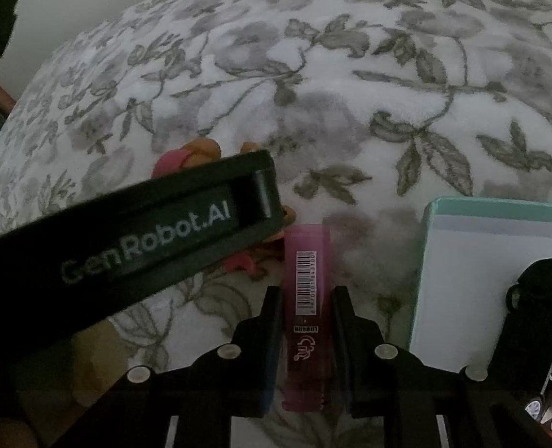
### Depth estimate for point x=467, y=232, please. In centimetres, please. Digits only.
11.3

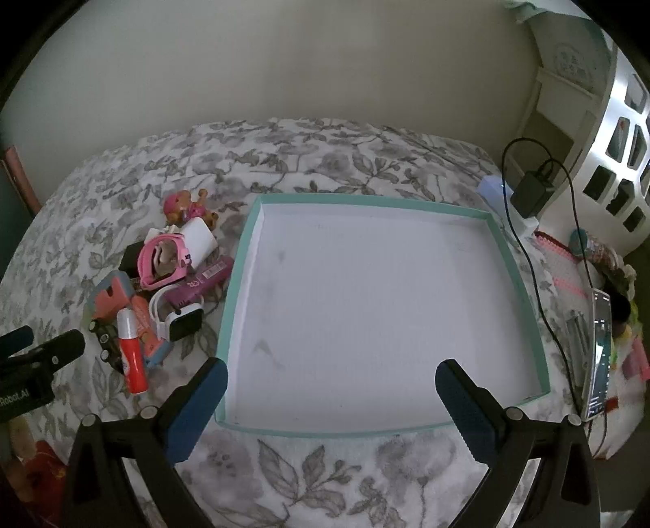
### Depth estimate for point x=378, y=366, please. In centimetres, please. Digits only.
19.7

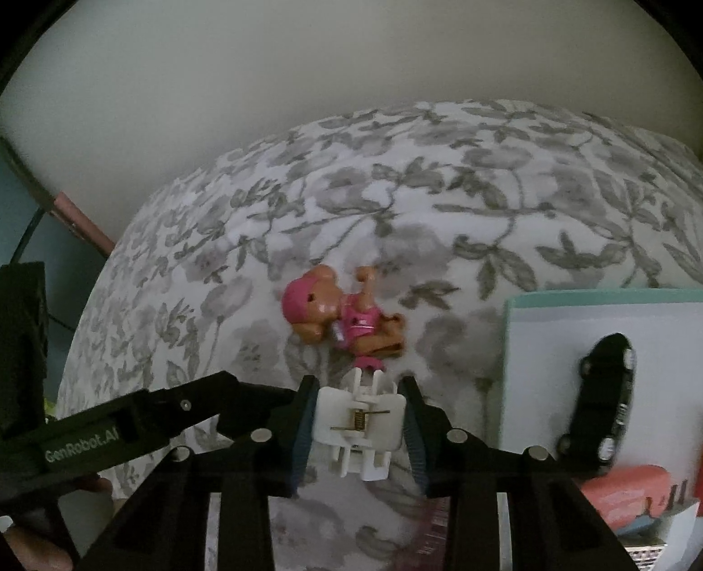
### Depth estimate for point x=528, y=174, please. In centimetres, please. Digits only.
19.2

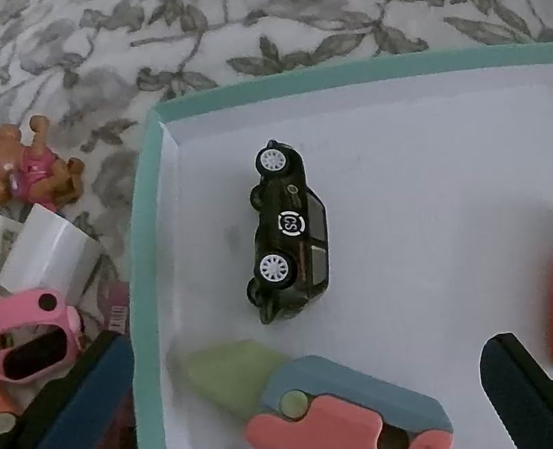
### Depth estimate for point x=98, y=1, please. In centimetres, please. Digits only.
30.9

